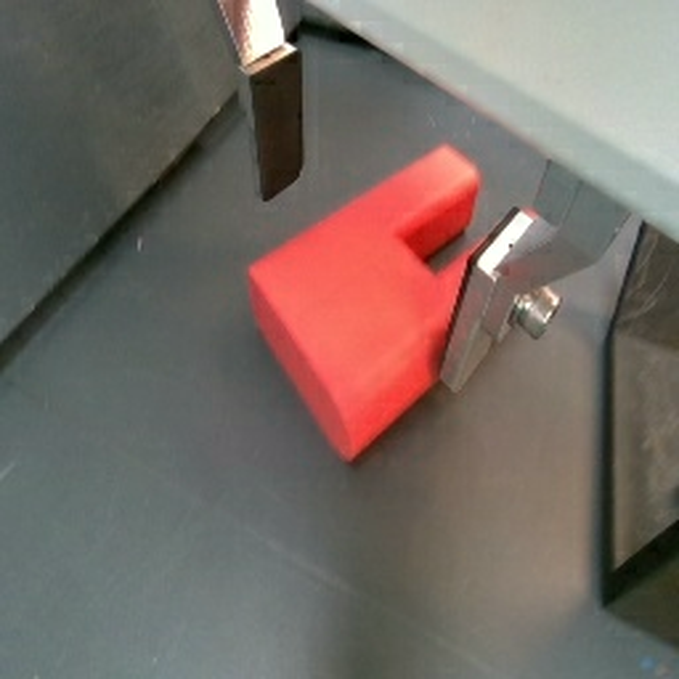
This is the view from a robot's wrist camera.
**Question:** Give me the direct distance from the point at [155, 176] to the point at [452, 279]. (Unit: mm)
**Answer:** ~147mm.

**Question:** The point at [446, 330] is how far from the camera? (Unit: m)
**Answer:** ~0.133m.

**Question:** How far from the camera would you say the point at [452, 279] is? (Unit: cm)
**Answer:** ~14.3cm.

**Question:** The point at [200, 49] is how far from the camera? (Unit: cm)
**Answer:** ~22.7cm.

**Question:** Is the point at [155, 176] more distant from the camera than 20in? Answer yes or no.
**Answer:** No.

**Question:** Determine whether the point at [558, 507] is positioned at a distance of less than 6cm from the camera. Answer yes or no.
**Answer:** No.

